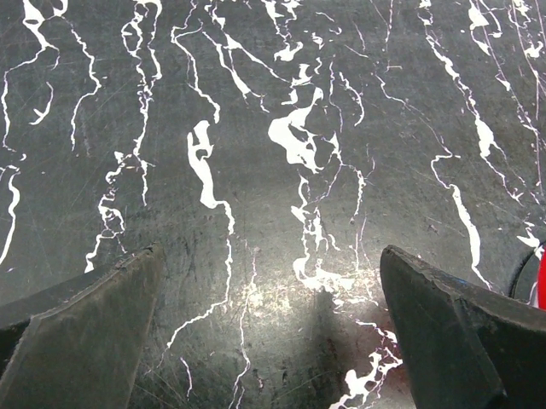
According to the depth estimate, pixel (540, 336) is 0.061 m from the camera.
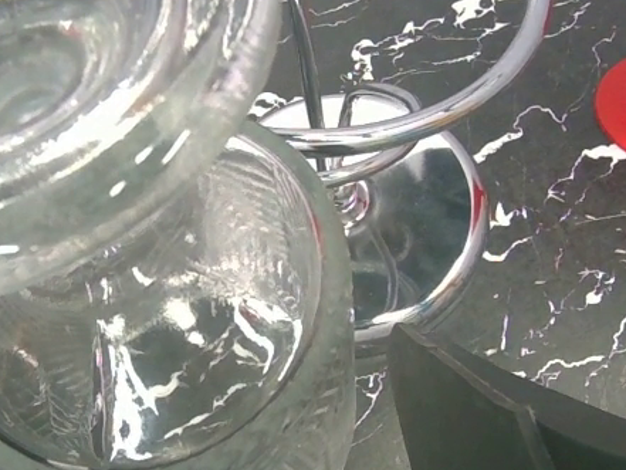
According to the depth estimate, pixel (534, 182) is 0.339 m from the camera.
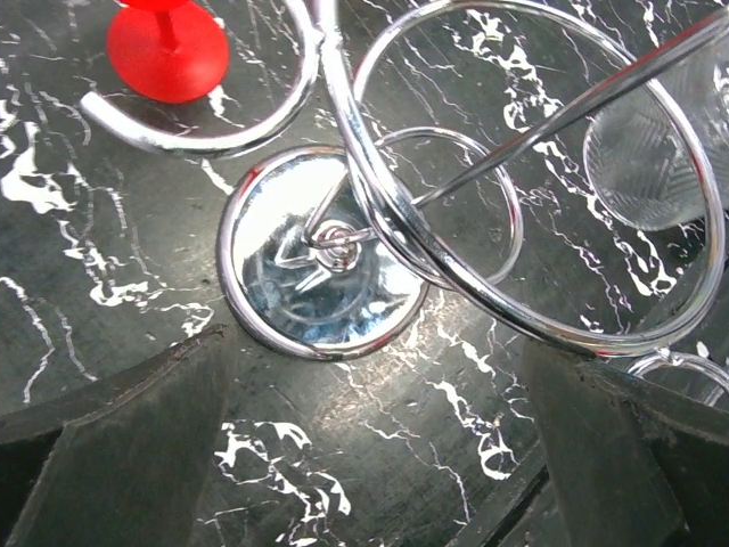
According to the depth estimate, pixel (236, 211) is 0.327 m from the camera.
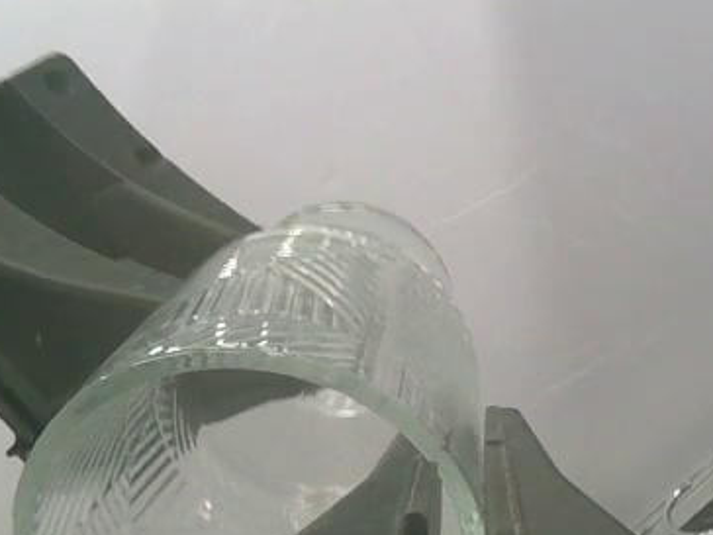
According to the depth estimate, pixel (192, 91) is 0.684 m from the camera.
